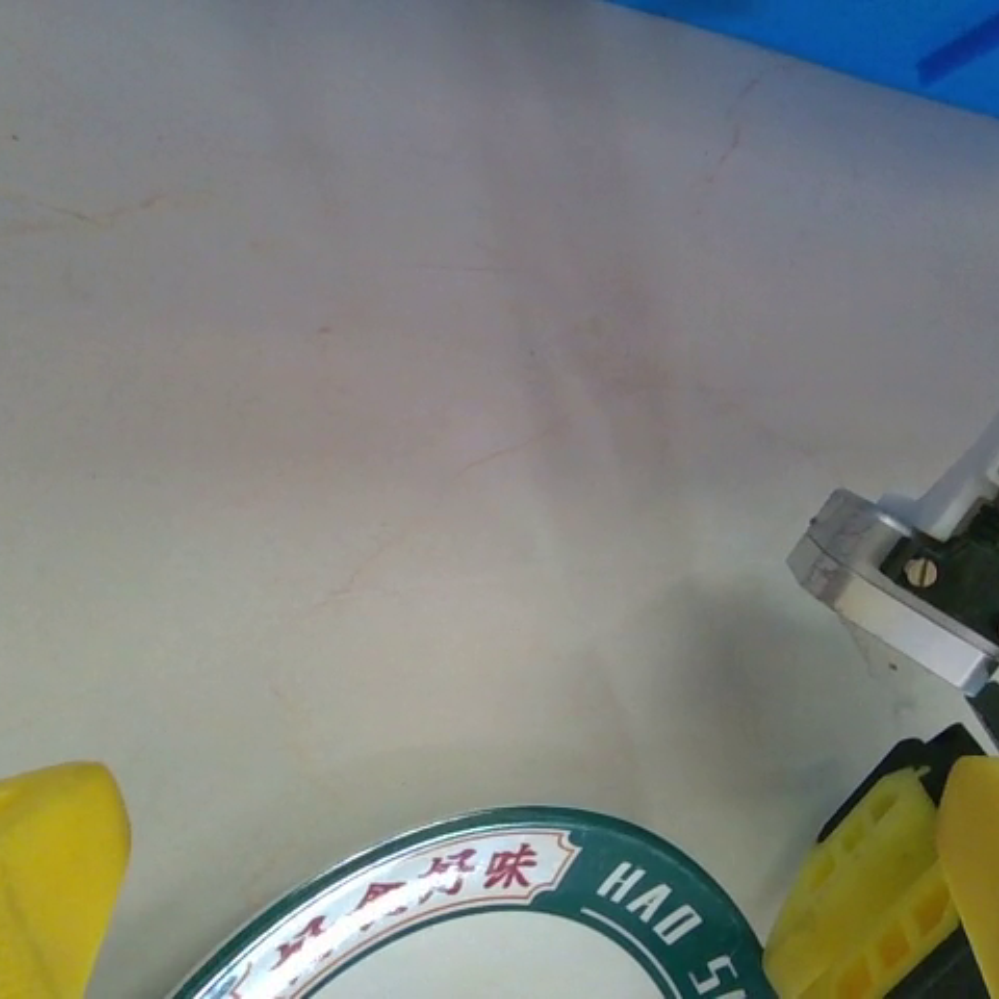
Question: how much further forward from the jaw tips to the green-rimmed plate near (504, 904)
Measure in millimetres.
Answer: Estimated 55mm.

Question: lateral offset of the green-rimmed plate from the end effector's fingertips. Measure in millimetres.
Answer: About 5mm to the left.

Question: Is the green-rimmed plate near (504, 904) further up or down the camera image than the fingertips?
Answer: The green-rimmed plate near (504, 904) is further down in the camera image.

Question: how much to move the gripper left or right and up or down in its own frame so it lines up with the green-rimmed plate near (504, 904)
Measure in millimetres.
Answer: Shift 5mm to the left and 88mm down.

